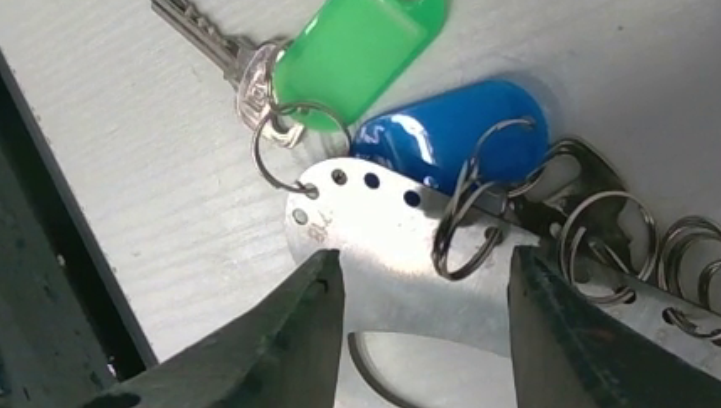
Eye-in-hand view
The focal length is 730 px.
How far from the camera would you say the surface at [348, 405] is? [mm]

approximately 202 millimeters

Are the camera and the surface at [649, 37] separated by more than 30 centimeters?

no

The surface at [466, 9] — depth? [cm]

approximately 14.9 centimeters

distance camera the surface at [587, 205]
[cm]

approximately 14.6 centimeters

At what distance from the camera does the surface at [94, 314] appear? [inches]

approximately 9.8 inches

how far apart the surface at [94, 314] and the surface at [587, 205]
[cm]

approximately 17.2 centimeters

